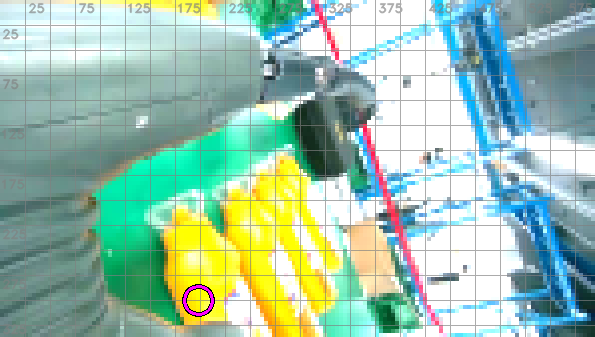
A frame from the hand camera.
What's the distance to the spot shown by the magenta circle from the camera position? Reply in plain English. 27.8 centimeters or so.
